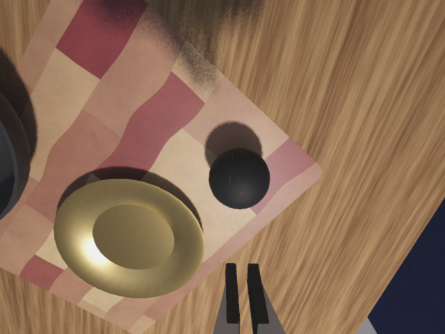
<question>The plate located at (x=129, y=238) — depth? Round it.</question>
<answer>In camera coordinates, the plate located at (x=129, y=238) has a depth of 28 centimetres.</answer>
<question>How far from the plate located at (x=129, y=238) is the point at (x=437, y=117)? Round it.</question>
<answer>Measured point to point, the point at (x=437, y=117) and the plate located at (x=129, y=238) are 34 centimetres apart.</answer>
<question>So how far away from us is the ball located at (x=239, y=178) in this picture? Round it.</question>
<answer>Relative to the camera, the ball located at (x=239, y=178) sits at a depth of 20 centimetres.</answer>
<question>the point at (x=193, y=228) further from lens than the point at (x=412, y=294)
Yes or no?</question>
<answer>no</answer>
<question>Who's farther from the camera here, the point at (x=321, y=71) or the point at (x=281, y=168)?</question>
<answer>Comparing the point at (x=281, y=168) and the point at (x=321, y=71), the more distant object is the point at (x=281, y=168).</answer>
<question>I want to know how far the point at (x=321, y=2) is from the camera. Round it.</question>
<answer>Measured from the camera, the point at (x=321, y=2) is 20 centimetres away.</answer>
<question>What's the range from the camera to the point at (x=437, y=117)? Round it.</question>
<answer>From the viewpoint of this photo, the point at (x=437, y=117) is 23 centimetres away.</answer>
<question>Let me know the depth of the point at (x=203, y=54). Round it.</question>
<answer>The camera is separated from the point at (x=203, y=54) by 21 centimetres.</answer>
